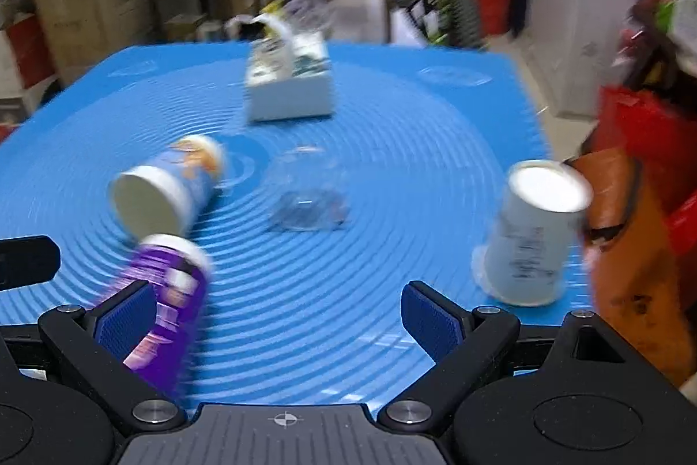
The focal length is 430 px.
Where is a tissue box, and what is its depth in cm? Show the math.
Pixel: (307, 93)
Endpoints: (245, 81), (331, 73)
Size in pixels = √((331 - 245)² + (81 - 73)²) = 86 px
True size ≈ 8.6 cm
Distance from the camera = focal length · true size / size in pixels = 430 · 8.6 / 86 = 43.0 cm
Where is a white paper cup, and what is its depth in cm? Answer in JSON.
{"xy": [547, 197], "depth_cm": 20.8}
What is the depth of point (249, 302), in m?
0.269
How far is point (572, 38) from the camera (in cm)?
104.0
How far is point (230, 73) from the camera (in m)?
0.555
